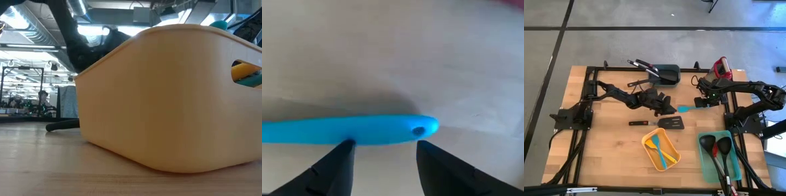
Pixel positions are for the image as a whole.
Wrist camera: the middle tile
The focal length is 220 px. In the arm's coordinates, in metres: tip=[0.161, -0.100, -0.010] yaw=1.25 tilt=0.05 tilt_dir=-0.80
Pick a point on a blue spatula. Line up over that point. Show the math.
Blue spatula: pixel (287, 130)
Spot straight below the gripper: (388, 150)
Gap right in the picture ~ -0.048 m
Gap up in the picture ~ 0.011 m
Picture right, in the arm's axes = (cos(yaw), sin(yaw)) = (cos(1.25), sin(1.25)) = (0.315, 0.949)
Picture up, in the arm's axes = (-sin(yaw), cos(yaw)) = (-0.949, 0.315)
Move = gap right * picture right + gap up * picture up = -0.048 * (0.315, 0.949) + 0.011 * (-0.949, 0.315) = (-0.026, -0.042) m
Goal = tip + move = (0.161, -0.100) + (-0.026, -0.042) = (0.135, -0.142) m
Length of the move = sqrt((-0.026)**2 + (-0.042)**2) = 0.049 m
Already lined up (within 0.02 m)? 0.049 >= 0.02, so no
